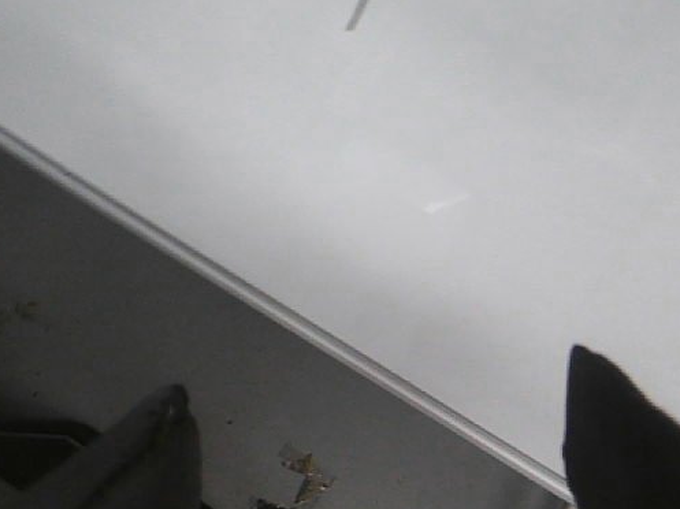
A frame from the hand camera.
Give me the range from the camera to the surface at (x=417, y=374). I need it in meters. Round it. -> about 0.47 meters
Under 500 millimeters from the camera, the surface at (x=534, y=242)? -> yes
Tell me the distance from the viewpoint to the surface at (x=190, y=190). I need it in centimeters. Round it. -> about 47 centimeters
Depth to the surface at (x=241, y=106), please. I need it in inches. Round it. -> about 16 inches
